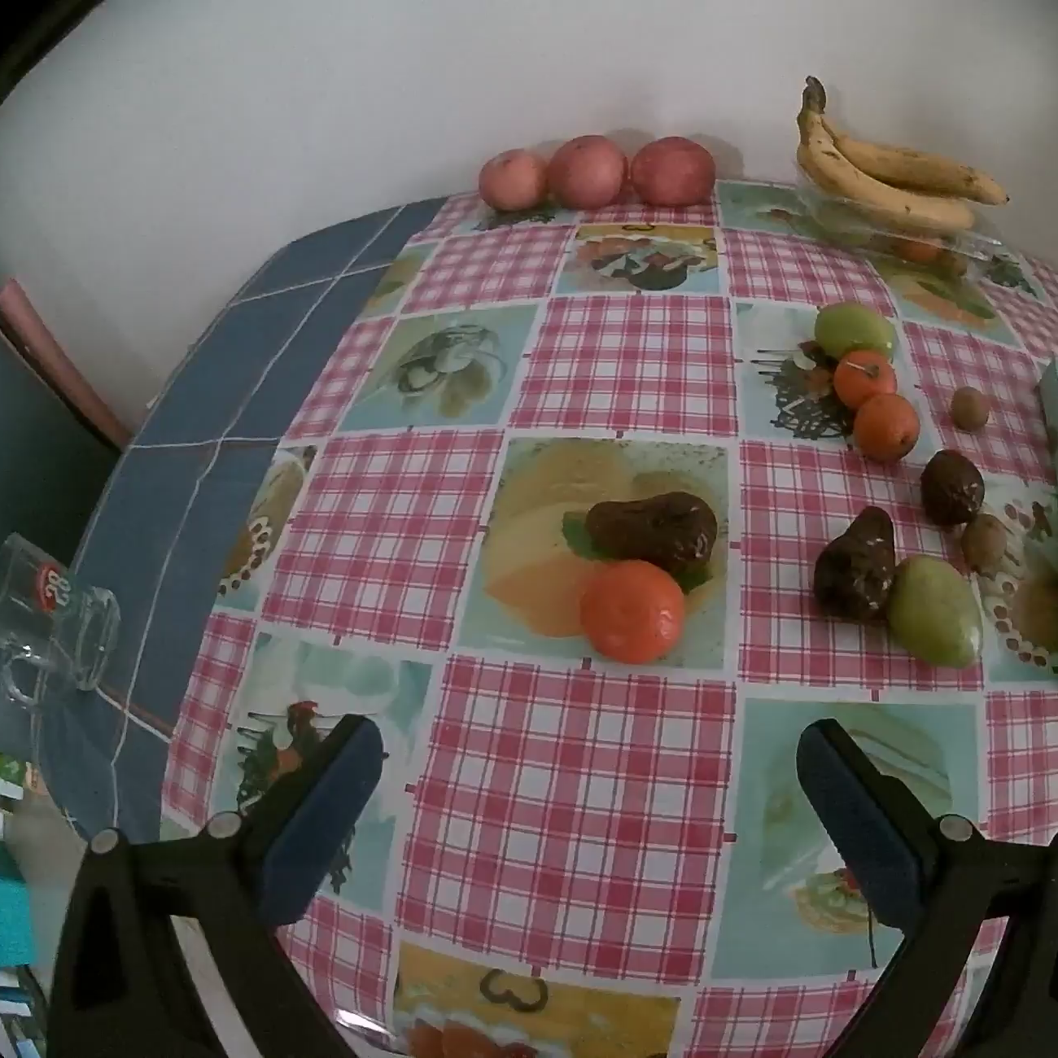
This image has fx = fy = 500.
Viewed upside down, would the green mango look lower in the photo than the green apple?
no
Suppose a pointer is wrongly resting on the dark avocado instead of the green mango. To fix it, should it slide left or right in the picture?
right
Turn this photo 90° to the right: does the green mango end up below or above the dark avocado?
below
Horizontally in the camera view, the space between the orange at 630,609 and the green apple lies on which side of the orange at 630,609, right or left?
right
